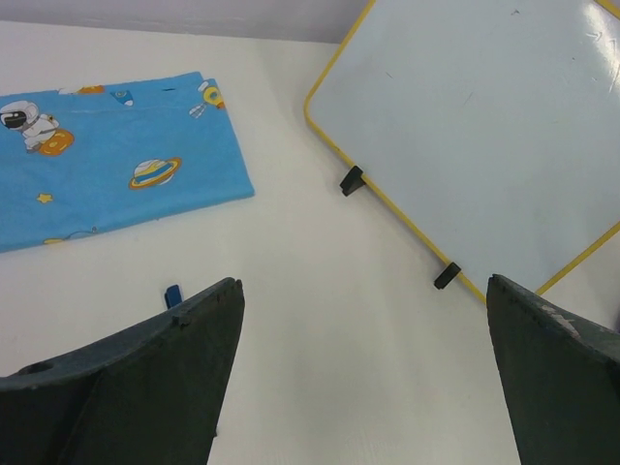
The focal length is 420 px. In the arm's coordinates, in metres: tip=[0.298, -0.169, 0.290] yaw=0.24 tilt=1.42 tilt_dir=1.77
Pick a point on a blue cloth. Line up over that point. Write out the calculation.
Blue cloth: at (80, 162)
Spot straight below the gripper: (289, 402)
Error right in the picture ~ -0.232 m
Error up in the picture ~ 0.218 m
Picture right, in the arm's axes = (cos(yaw), sin(yaw)) = (cos(0.24), sin(0.24)) = (0.971, 0.238)
Picture up, in the arm's axes = (-sin(yaw), cos(yaw)) = (-0.238, 0.971)
Move = error right * picture right + error up * picture up = -0.232 * (0.971, 0.238) + 0.218 * (-0.238, 0.971) = (-0.277, 0.156) m
Target = tip + move = (0.298, -0.169) + (-0.277, 0.156) = (0.021, -0.013) m
Distance to move = sqrt((-0.277)**2 + 0.156**2) = 0.318 m
Lined up before moving (within 0.02 m)? 0.318 >= 0.02, so no
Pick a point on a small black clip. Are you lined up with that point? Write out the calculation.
Small black clip: at (352, 183)
Spot straight below the gripper: (289, 402)
Error right in the picture ~ 0.048 m
Error up in the picture ~ 0.234 m
Picture right, in the arm's axes = (cos(yaw), sin(yaw)) = (cos(0.24), sin(0.24)) = (0.971, 0.238)
Picture up, in the arm's axes = (-sin(yaw), cos(yaw)) = (-0.238, 0.971)
Move = error right * picture right + error up * picture up = 0.048 * (0.971, 0.238) + 0.234 * (-0.238, 0.971) = (-0.009, 0.239) m
Target = tip + move = (0.298, -0.169) + (-0.009, 0.239) = (0.289, 0.070) m
Distance to move = sqrt((-0.009)**2 + 0.239**2) = 0.239 m
Lined up (within 0.02 m)? 0.239 >= 0.02, so no
